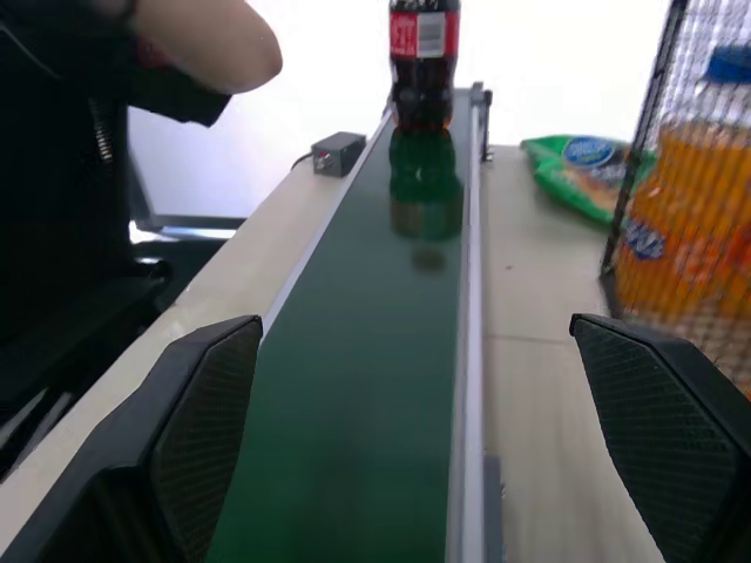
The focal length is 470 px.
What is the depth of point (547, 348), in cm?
28.8
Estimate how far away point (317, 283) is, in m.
0.222
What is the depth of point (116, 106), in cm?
56.7
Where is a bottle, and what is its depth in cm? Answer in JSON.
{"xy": [424, 24], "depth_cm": 37.6}
